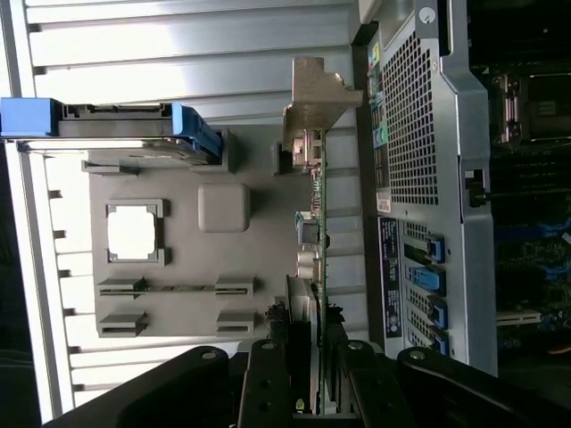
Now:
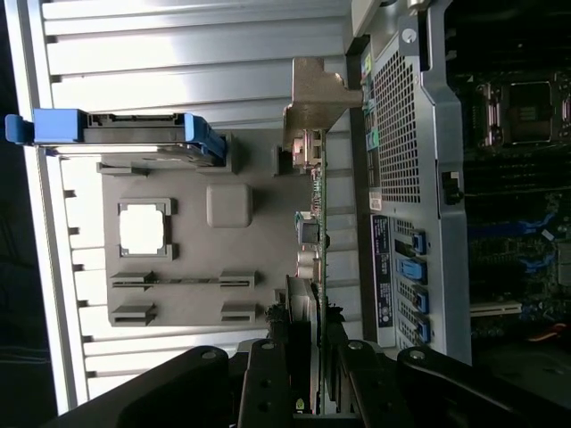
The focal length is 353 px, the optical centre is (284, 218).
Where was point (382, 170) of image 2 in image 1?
[391, 169]
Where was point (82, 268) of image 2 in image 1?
[68, 274]
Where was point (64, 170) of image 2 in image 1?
[49, 169]
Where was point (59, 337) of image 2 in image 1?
[43, 348]
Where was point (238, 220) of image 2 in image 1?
[235, 223]
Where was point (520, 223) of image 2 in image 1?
[539, 226]
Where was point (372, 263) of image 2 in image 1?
[379, 269]
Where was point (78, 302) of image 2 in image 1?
[64, 310]
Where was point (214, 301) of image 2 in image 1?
[210, 310]
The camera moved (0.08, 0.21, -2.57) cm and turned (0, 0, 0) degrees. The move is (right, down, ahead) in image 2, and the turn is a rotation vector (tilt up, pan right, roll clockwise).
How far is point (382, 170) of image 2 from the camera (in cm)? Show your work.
In image 1: (391, 169)
Lens distortion: small
Without the rotation = (391, 169) rotated by (0, 0, 0) degrees = (391, 169)
Parallax in x = 391 − 382 = 9 px, too small to triangulate
Depth ≈ 31.2 cm
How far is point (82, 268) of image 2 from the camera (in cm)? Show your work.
In image 1: (68, 274)
Lens distortion: small
Without the rotation = (68, 274) rotated by (0, 0, 0) degrees = (68, 274)
Parallax in x = 68 − 82 = -14 px
Pixels from centre = 68 − 284 = -216 px
Depth = (focal length × move right − pixels from centre × move ahead) / parallax = (353 × 0.08 − (-216) × (-2.57)) / (-14) = (28.24 − 555.12) / (-14) = -526.88 / (-14) = 37.6 cm
